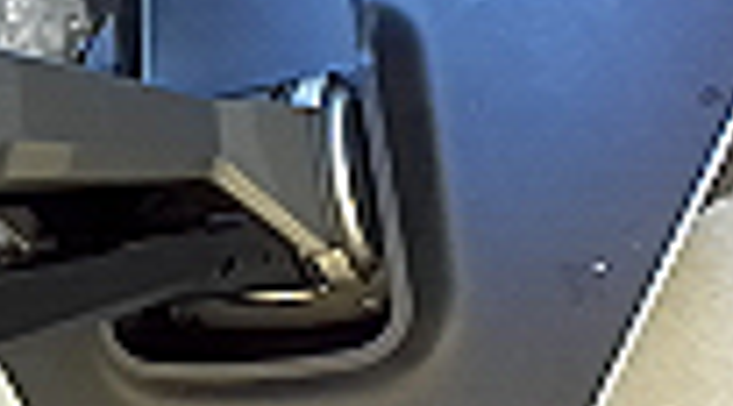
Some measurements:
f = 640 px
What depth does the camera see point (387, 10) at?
~39.9 cm
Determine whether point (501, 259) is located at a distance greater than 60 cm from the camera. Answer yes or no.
no
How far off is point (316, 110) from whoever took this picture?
~32.3 cm
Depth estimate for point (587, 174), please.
~37.0 cm
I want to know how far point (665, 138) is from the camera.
~36.2 cm
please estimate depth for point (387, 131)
~39.2 cm
